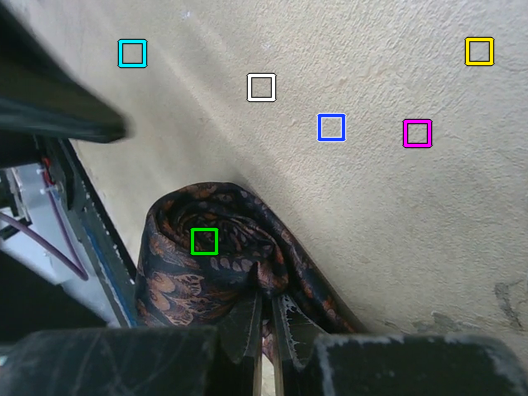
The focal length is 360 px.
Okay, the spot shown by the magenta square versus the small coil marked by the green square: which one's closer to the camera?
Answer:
the spot shown by the magenta square
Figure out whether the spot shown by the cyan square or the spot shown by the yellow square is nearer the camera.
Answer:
the spot shown by the yellow square
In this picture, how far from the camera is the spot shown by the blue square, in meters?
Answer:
0.11 meters
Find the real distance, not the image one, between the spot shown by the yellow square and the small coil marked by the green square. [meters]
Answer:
0.10 meters
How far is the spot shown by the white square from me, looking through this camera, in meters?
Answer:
0.13 meters
